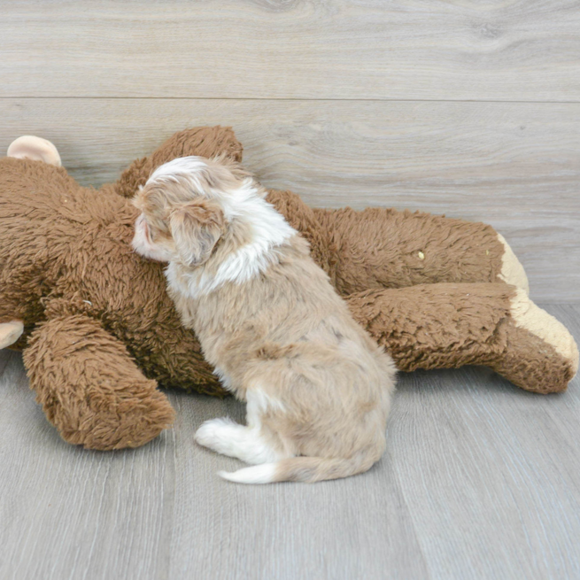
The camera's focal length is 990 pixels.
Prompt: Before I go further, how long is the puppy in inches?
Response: I'd say 11.0 inches.

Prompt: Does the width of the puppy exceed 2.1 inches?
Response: yes

